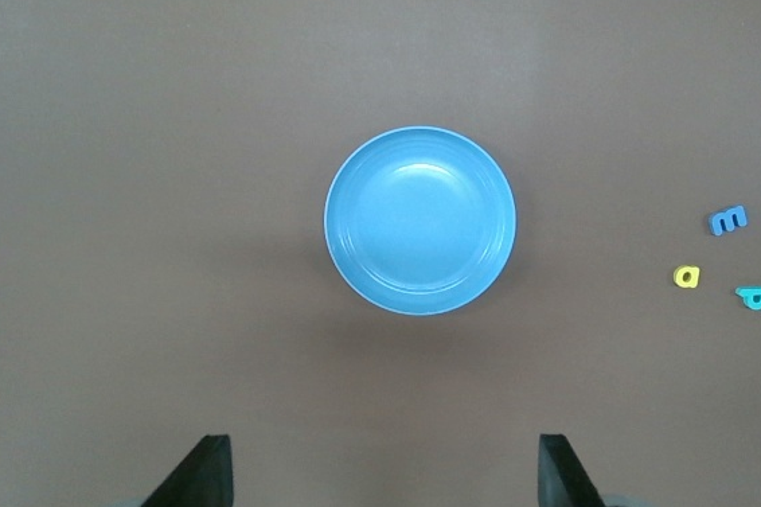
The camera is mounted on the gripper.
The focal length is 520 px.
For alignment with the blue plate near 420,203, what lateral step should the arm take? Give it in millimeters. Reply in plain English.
To line the gripper up with the blue plate near 420,203, it needs to move 10 millimeters right.
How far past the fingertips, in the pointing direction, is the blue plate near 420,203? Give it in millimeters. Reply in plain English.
The forward distance from the fingertips along the gripper's pointing direction to the blue plate near 420,203 is 392 millimeters.
